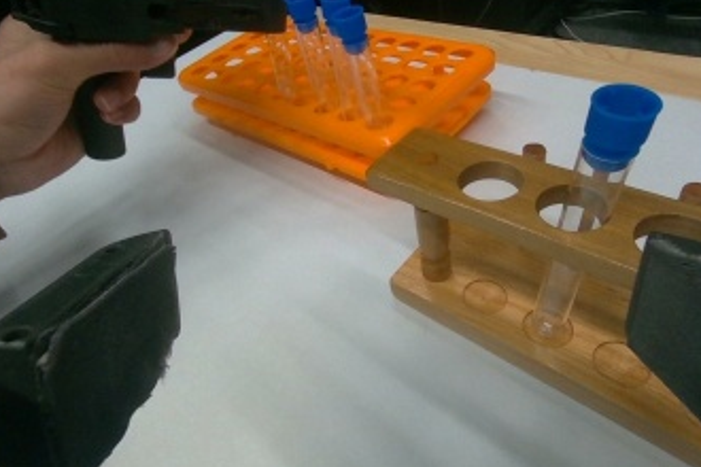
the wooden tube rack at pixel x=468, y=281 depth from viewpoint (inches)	8.7
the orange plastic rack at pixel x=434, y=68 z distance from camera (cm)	31.3
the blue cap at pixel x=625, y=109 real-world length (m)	0.022
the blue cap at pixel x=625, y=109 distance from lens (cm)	11.9
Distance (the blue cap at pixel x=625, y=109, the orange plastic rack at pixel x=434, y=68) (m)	0.208
